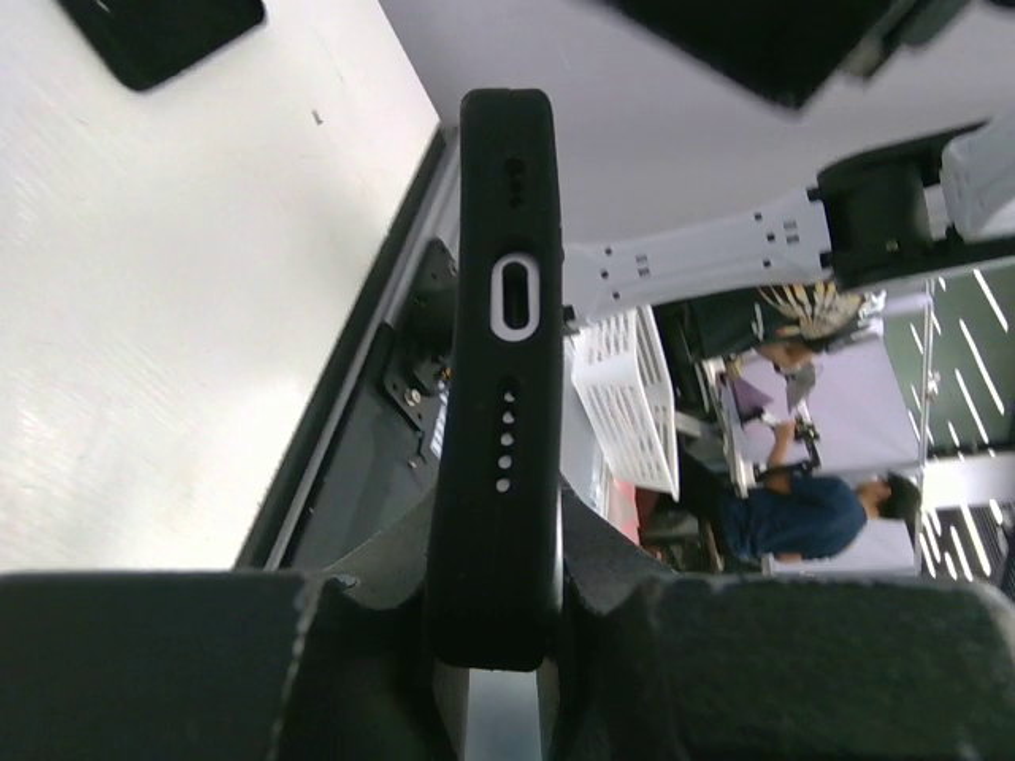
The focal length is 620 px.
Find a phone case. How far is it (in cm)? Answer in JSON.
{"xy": [495, 397], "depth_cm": 6.8}
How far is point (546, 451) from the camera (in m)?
0.066
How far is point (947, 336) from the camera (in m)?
3.938
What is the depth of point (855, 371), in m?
3.791
